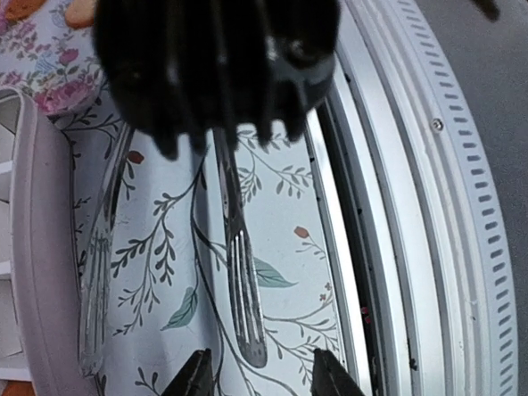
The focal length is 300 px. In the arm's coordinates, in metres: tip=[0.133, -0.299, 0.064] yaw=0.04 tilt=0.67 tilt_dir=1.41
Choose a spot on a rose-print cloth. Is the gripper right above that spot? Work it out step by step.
Rose-print cloth: pixel (45, 58)
Going straight down, the gripper lands at: (245, 330)
Error right in the picture ~ -0.149 m
Error up in the picture ~ 0.172 m
Picture right, in the arm's axes = (cos(yaw), sin(yaw)) = (cos(0.04), sin(0.04)) = (0.999, 0.040)
Picture up, in the arm's axes = (-sin(yaw), cos(yaw)) = (-0.040, 0.999)
Move = error right * picture right + error up * picture up = -0.149 * (0.999, 0.040) + 0.172 * (-0.040, 0.999) = (-0.156, 0.166) m
Target = tip + move = (0.133, -0.299) + (-0.156, 0.166) = (-0.023, -0.133) m
Length of the move = sqrt((-0.156)**2 + 0.166**2) = 0.228 m
Lined up (within 0.02 m)? 0.228 >= 0.02, so no
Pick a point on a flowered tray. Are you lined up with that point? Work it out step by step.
Flowered tray: pixel (170, 311)
Going straight down, the gripper lands at: (245, 330)
Error right in the picture ~ -0.040 m
Error up in the picture ~ 0.010 m
Picture right, in the arm's axes = (cos(yaw), sin(yaw)) = (cos(0.04), sin(0.04)) = (0.999, 0.040)
Picture up, in the arm's axes = (-sin(yaw), cos(yaw)) = (-0.040, 0.999)
Move = error right * picture right + error up * picture up = -0.040 * (0.999, 0.040) + 0.010 * (-0.040, 0.999) = (-0.040, 0.008) m
Target = tip + move = (0.133, -0.299) + (-0.040, 0.008) = (0.093, -0.291) m
Length of the move = sqrt((-0.040)**2 + 0.008**2) = 0.041 m
Lined up (within 0.02 m)? 0.041 >= 0.02, so no
